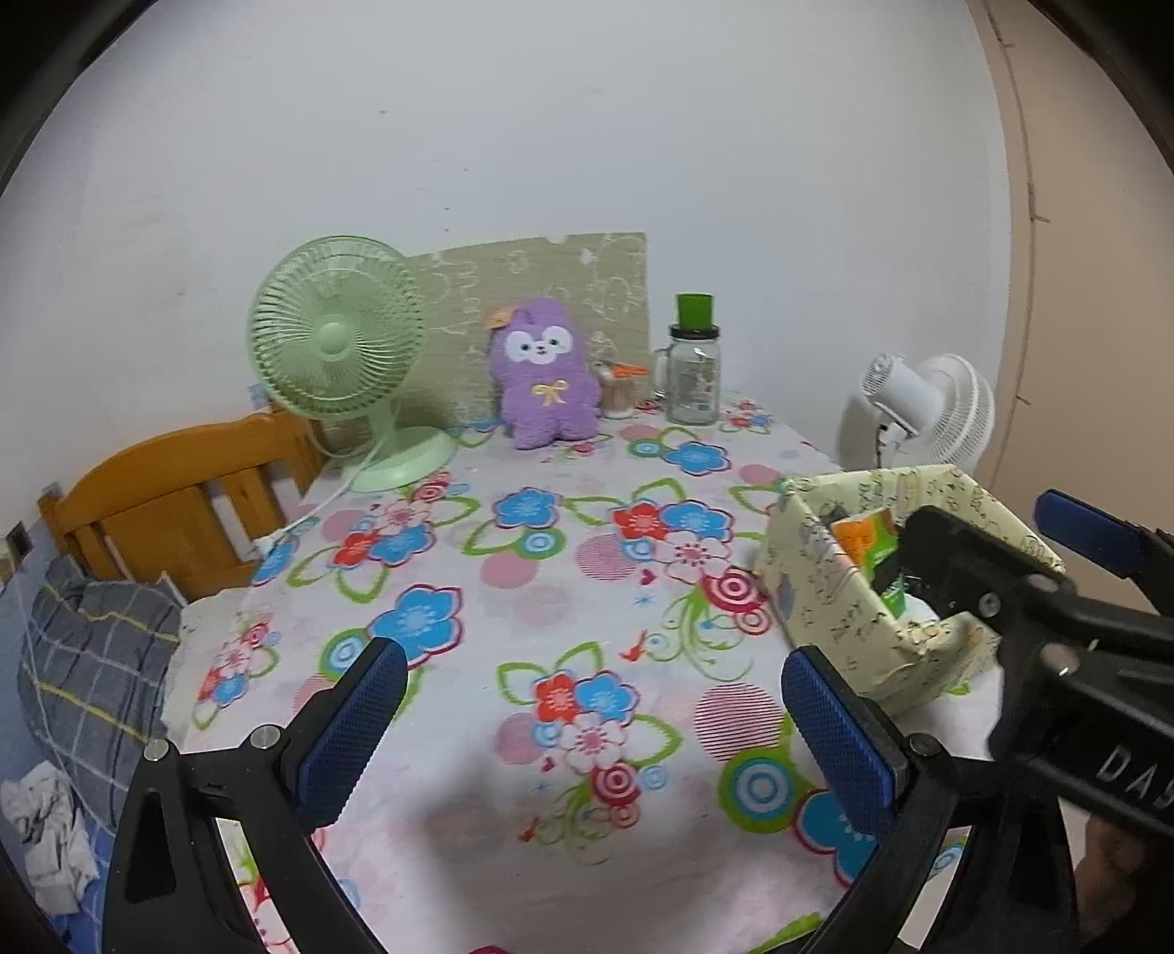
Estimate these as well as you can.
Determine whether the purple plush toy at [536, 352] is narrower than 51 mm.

Nope.

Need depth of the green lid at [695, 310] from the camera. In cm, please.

Approx. 56.4 cm.

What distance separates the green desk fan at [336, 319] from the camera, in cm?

Approx. 39.0 cm.

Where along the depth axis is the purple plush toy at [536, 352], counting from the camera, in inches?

Approx. 23.1 in.

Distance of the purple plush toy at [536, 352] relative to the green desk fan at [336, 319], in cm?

Approx. 27.7 cm.

